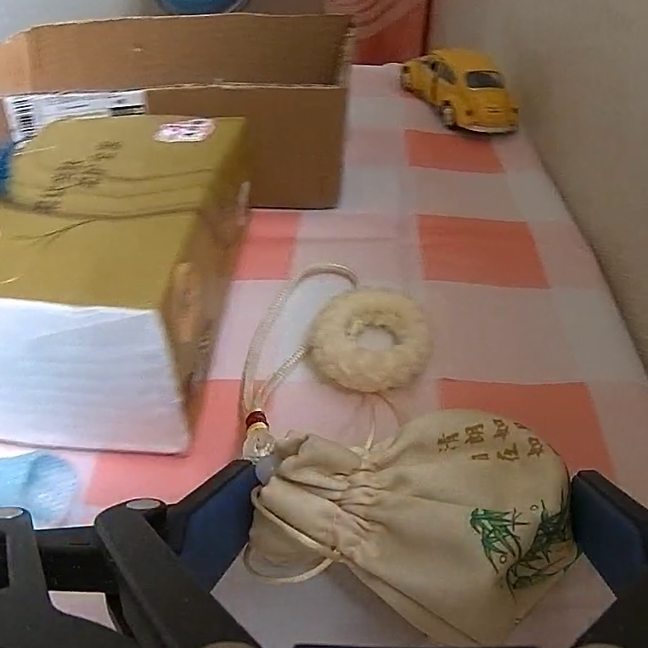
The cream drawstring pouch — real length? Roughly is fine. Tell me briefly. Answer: 7cm end to end.
